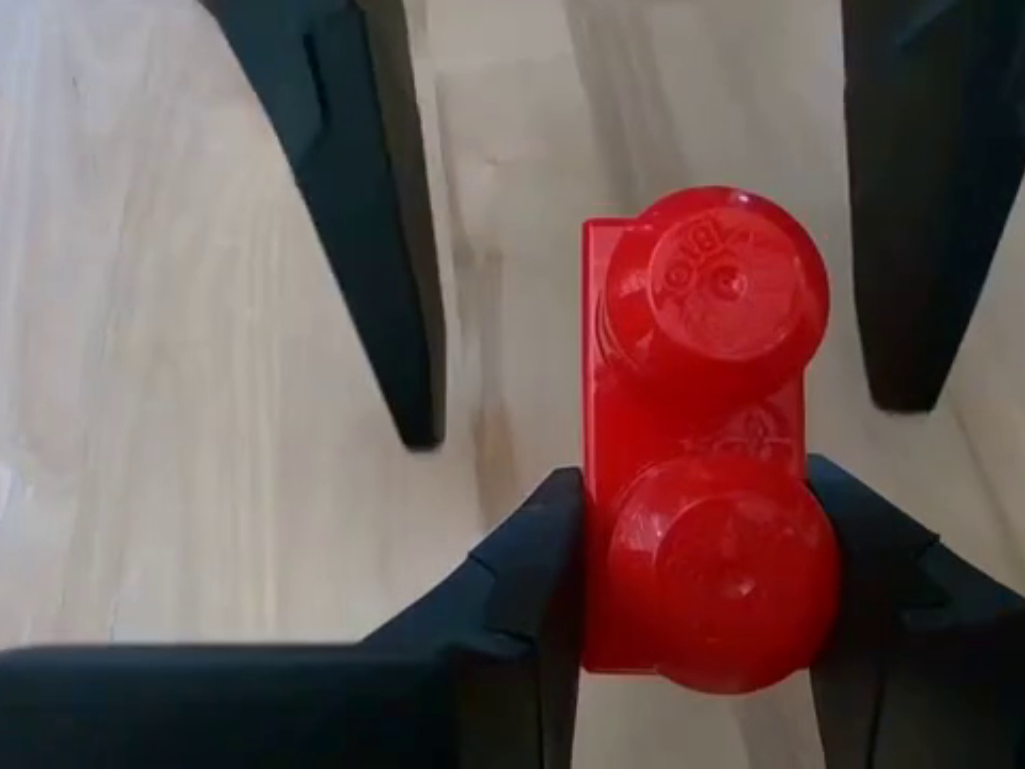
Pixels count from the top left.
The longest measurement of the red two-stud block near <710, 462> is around 5.2 cm.
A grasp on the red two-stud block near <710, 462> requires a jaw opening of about 2.6 cm.
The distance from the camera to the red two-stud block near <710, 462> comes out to 7.1 cm.
